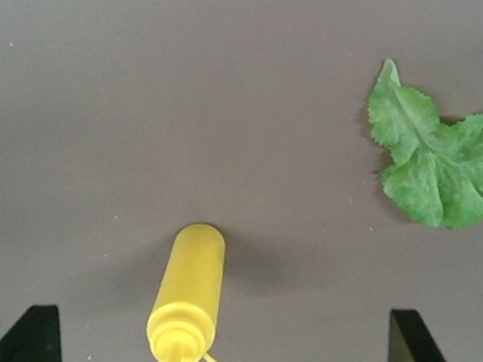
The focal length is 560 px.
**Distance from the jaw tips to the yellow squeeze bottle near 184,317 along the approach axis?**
20.6 cm

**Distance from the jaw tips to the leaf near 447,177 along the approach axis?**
32.6 cm

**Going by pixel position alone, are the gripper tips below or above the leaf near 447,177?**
Below

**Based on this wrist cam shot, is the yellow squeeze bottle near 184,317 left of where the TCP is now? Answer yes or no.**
Yes

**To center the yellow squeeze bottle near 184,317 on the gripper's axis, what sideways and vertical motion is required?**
Left 4.3 cm, down 10.0 cm

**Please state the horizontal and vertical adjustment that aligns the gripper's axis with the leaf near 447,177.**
Right 17.3 cm, down 3.1 cm

